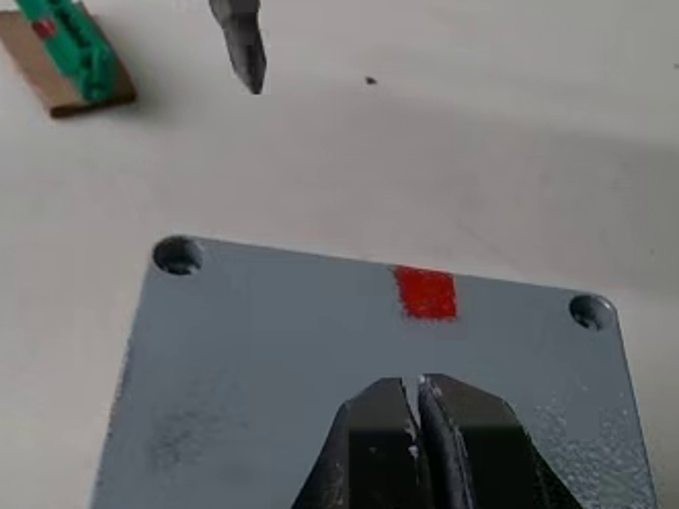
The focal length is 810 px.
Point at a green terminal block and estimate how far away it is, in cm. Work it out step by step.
Pixel: (74, 42)
Opposite edges: (45, 45), (87, 16)
Size in the image = √((87 - 45)² + (45 - 16)²) = 51 px
True size ≈ 1.4 cm
Depth = focal length × true size / size in the image = 810 × 1.4 / 51 = 22.2 cm
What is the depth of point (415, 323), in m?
0.13
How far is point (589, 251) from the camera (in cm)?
22.1
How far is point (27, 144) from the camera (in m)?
0.21
